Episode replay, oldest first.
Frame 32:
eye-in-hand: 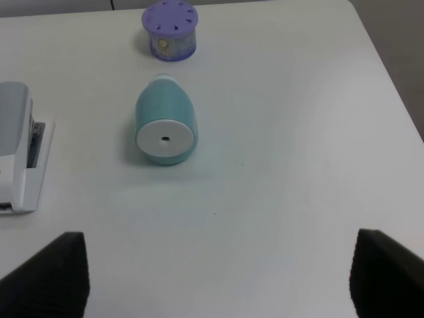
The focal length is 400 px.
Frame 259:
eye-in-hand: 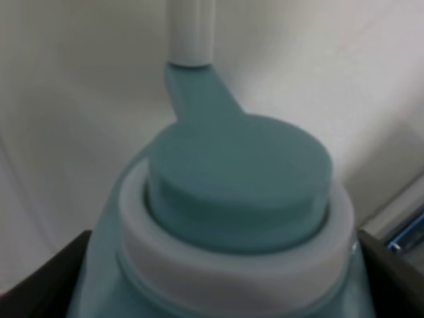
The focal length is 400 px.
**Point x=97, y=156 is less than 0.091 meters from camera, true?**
Nope

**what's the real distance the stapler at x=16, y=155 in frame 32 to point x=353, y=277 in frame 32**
0.361 meters

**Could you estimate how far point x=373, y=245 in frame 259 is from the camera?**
0.109 meters

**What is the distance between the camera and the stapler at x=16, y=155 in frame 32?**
0.394 meters

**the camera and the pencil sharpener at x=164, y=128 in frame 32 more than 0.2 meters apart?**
Yep

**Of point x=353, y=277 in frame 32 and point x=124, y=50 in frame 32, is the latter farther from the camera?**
Yep

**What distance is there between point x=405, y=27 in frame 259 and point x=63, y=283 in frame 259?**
0.153 meters

